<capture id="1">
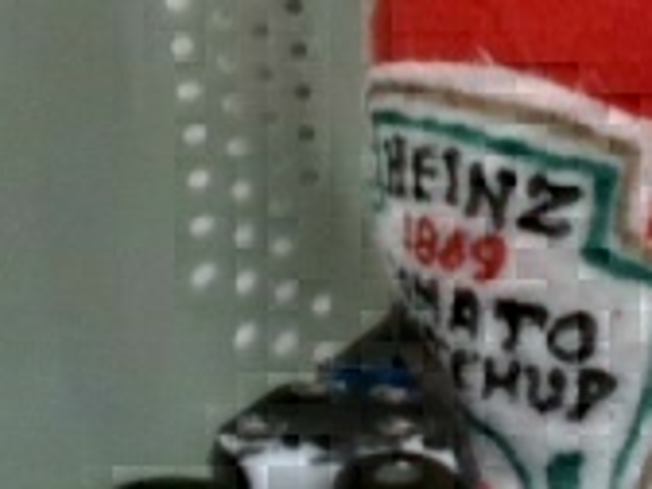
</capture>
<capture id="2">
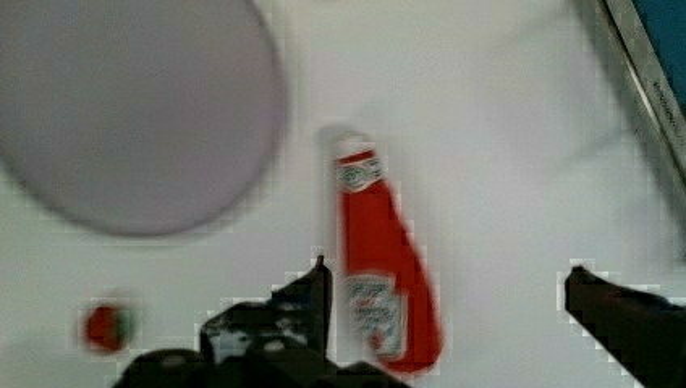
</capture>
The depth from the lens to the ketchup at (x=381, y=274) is 0.391 metres.
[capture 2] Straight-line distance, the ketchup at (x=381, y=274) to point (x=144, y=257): 0.213 metres.
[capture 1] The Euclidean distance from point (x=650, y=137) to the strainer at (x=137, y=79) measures 0.084 metres.
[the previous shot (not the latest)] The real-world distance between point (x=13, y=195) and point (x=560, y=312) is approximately 0.091 metres.
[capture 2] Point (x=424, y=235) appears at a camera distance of 0.415 metres.
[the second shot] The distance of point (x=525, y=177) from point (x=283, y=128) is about 0.202 metres.
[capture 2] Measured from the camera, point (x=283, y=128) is 0.420 metres away.
